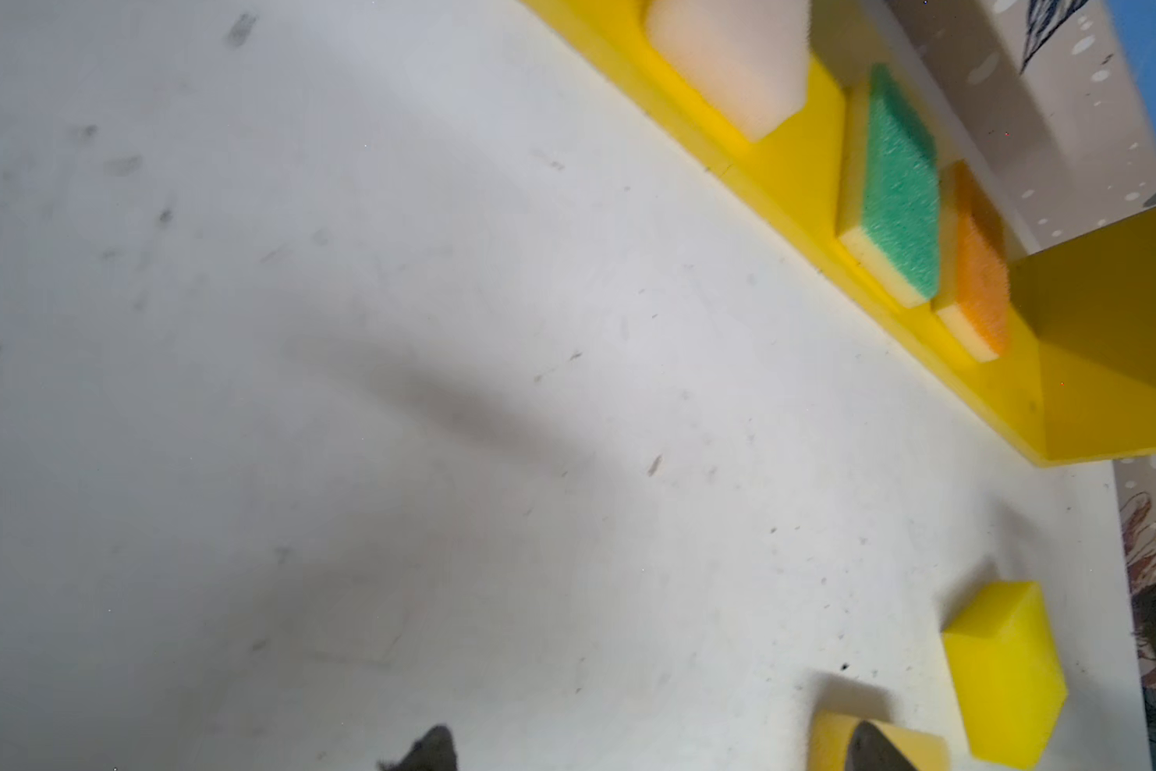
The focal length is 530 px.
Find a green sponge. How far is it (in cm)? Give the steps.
Position in the image: (888, 189)
Opposite edges: (888, 291), (890, 75)
Size in pixels = √((890 - 888)² + (291 - 75)²) = 216 px
Actual size ≈ 12.1 cm
Depth = focal length · actual size / size in pixels = 530 · 12.1 / 216 = 29.7 cm
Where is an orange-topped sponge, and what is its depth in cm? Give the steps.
Position in the image: (972, 303)
Opposite edges: (970, 355), (973, 179)
Size in pixels = √((973 - 970)² + (355 - 179)²) = 176 px
Actual size ≈ 11.8 cm
Depth = focal length · actual size / size in pixels = 530 · 11.8 / 176 = 35.5 cm
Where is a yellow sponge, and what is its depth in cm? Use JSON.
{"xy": [998, 637], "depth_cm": 28.6}
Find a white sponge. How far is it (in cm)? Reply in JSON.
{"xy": [732, 36], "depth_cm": 20.2}
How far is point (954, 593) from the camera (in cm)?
32.2
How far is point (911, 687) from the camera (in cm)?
27.4
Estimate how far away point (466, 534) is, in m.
0.146
